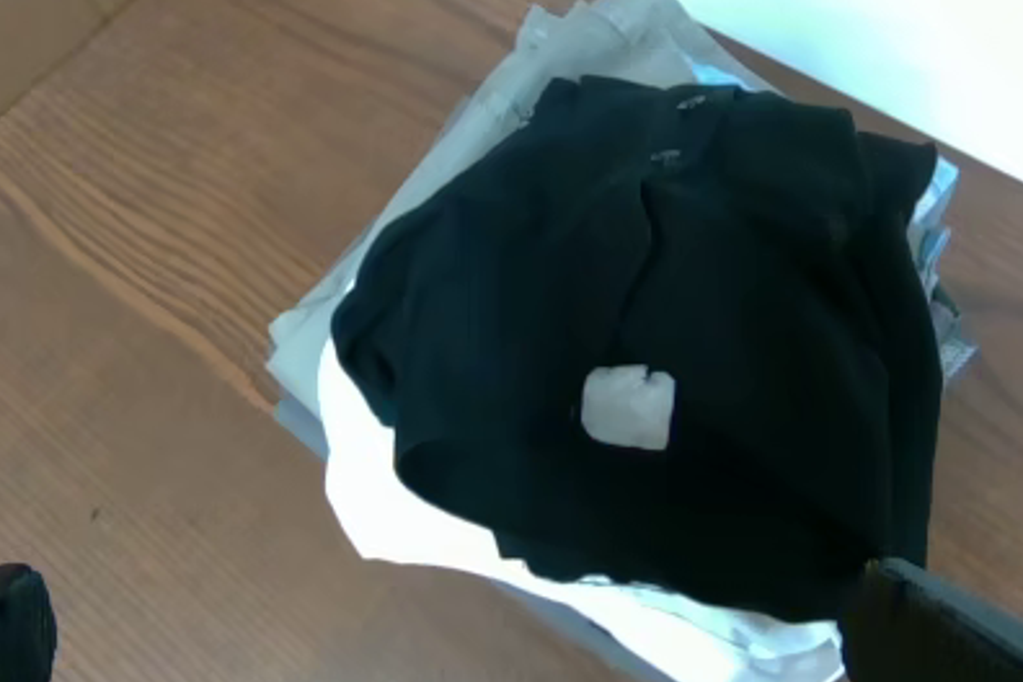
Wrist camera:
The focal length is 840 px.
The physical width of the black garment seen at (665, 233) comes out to 220 millimetres.
